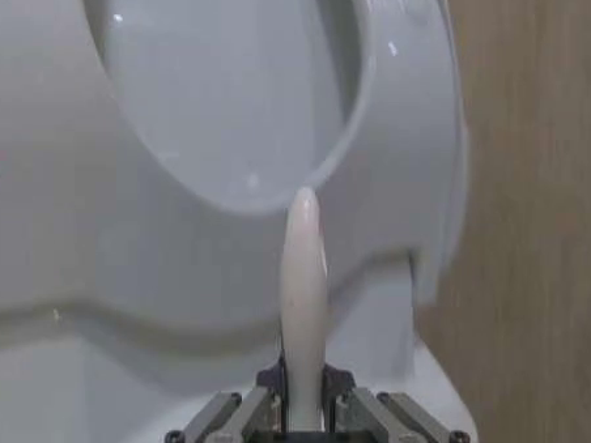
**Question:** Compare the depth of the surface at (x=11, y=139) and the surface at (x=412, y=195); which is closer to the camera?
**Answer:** surface at (x=11, y=139)

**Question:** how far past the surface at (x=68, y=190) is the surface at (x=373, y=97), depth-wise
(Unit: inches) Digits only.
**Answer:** 3.8

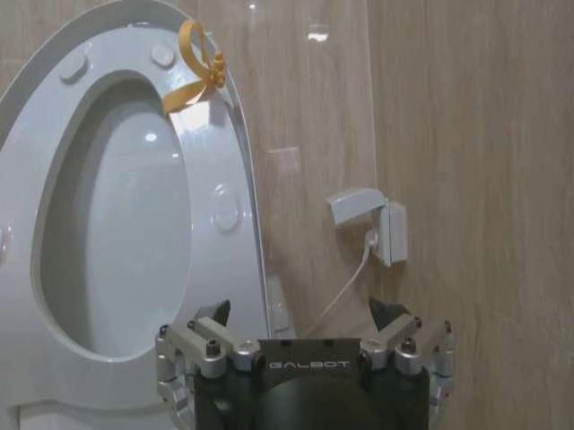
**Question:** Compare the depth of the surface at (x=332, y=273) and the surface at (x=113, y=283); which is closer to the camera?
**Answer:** surface at (x=113, y=283)

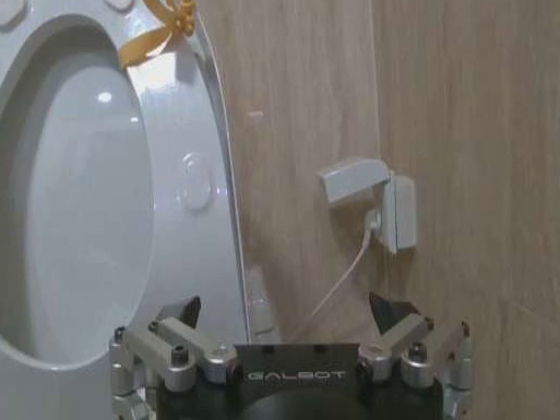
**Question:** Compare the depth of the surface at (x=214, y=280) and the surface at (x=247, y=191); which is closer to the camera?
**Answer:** surface at (x=214, y=280)

